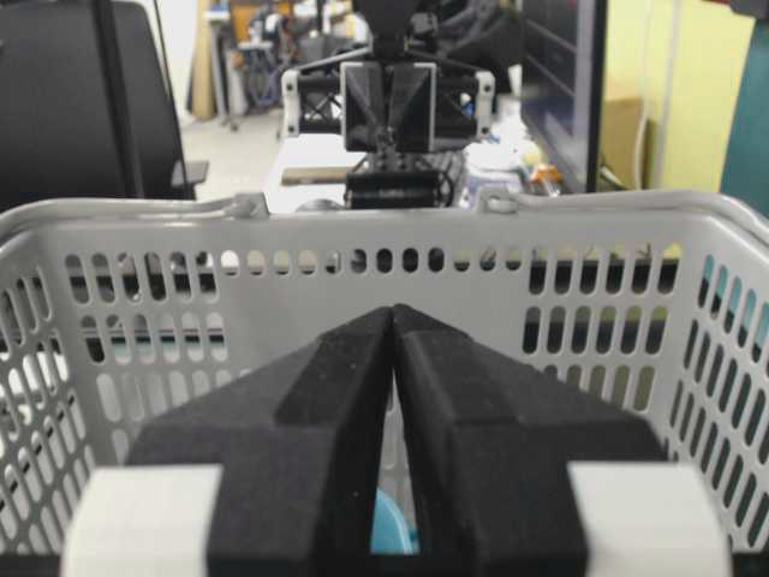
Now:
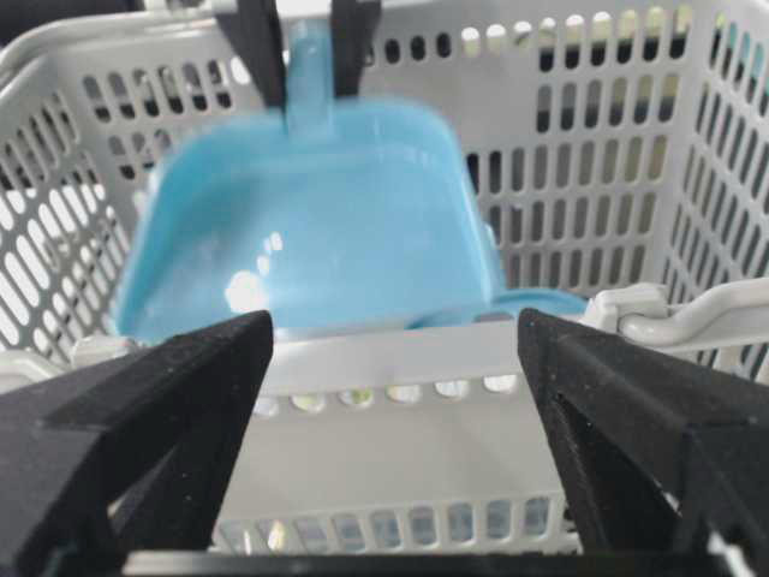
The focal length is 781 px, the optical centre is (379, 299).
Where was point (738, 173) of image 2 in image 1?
[729, 415]
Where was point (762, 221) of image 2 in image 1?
[756, 470]
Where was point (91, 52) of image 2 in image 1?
[80, 232]
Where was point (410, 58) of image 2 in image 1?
[401, 269]
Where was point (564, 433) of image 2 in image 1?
on the gripper
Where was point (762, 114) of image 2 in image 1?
[754, 360]
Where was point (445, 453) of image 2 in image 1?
out of view
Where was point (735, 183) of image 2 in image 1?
[727, 425]
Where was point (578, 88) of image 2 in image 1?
[567, 312]
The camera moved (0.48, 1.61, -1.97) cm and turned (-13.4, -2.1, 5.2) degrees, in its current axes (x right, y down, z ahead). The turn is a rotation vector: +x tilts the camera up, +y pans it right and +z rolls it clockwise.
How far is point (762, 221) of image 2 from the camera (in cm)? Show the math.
Same point in image 1: (756, 470)
Lens distortion: small
With the camera's turn undone = (756, 470) rotated by (13.4, 2.1, -5.2) degrees = (790, 250)
Shift in y = 250 − 221 = 29 px
Pixels from centre = 250 − 299 = -49 px
Depth = (focal length × move down − pixels from centre × move ahead) / shift = (781 × 1.61 − (-49) × (-1.97)) / 29 = (1257.41 − 96.53) / 29 = 1160.88 / 29 = 40.0 cm
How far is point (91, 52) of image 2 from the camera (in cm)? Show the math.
Same point in image 1: (80, 232)
Lens distortion: small
With the camera's turn undone = (80, 232) rotated by (13.4, 2.1, -5.2) degrees = (87, 71)
Shift in y = 71 − 52 = 19 px
Pixels from centre = 71 − 299 = -228 px
Depth = (focal length × move down − pixels from centre × move ahead) / shift = (781 × 1.61 − (-228) × (-1.97)) / 19 = (1257.41 − 449.16) / 19 = 808.25 / 19 = 42.5 cm
